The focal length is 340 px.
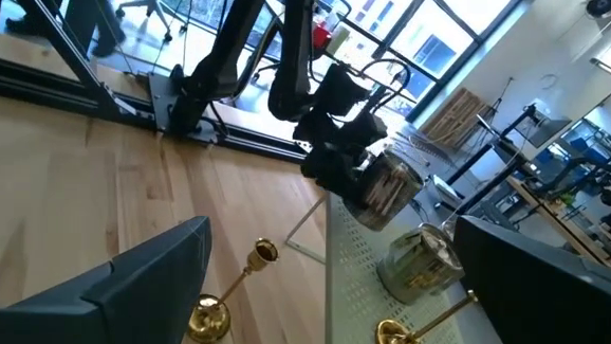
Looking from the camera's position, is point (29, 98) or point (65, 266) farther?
point (29, 98)

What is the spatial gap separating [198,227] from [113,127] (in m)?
0.619

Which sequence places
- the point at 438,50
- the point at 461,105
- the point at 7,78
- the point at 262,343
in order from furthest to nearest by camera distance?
the point at 461,105 → the point at 438,50 → the point at 7,78 → the point at 262,343

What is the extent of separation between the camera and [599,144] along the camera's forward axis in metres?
4.160

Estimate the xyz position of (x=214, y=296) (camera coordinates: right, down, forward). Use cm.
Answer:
(-12.7, 17.4, 47.8)

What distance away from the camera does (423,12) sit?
4.482 meters

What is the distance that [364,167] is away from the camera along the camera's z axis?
0.530m

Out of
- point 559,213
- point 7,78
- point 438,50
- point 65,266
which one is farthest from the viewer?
point 438,50

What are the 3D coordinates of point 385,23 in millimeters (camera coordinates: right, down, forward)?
(1022, -1892, 4347)

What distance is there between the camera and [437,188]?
155.43 inches

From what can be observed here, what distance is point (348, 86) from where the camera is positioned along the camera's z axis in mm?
527

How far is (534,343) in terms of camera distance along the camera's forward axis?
0.076m

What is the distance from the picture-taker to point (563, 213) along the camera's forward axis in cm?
274.6

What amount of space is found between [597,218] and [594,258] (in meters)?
1.034

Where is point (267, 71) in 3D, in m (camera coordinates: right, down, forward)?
(-0.404, -1.088, 3.708)

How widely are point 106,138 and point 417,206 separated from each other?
324.7 centimetres

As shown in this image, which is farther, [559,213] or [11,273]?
[559,213]

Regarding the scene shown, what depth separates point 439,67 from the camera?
519.3 centimetres

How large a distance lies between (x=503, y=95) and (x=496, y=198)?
2862 mm

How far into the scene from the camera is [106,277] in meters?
0.066

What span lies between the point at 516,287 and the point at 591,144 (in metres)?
5.484

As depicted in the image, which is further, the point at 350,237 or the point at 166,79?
the point at 166,79

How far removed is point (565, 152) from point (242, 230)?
431.6cm
